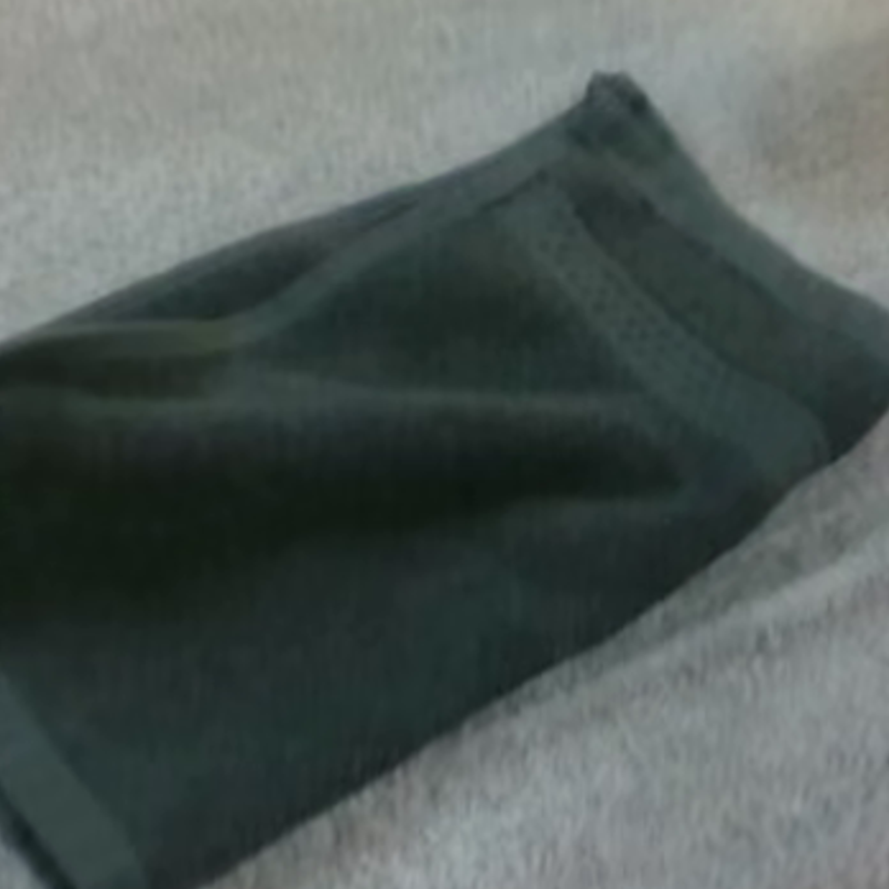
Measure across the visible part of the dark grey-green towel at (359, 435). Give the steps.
Actual span ≈ 12.7 cm
Opposite edges: (242, 242), (512, 685)
Span in pixels = √((512 − 242)² + (685 − 242)²) = 519 px
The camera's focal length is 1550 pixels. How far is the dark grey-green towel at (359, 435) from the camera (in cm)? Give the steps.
Distance from the camera = focal length × actual span ÷ span in pixels = 1550 × 12.7 ÷ 519 = 37.9 cm
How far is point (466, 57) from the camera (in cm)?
43.0
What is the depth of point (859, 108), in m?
0.48
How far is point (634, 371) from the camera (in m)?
0.41
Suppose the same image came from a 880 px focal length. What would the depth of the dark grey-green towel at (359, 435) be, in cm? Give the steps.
Distance from the camera = focal length × actual span ÷ span in pixels = 880 × 12.7 ÷ 519 = 21.5 cm
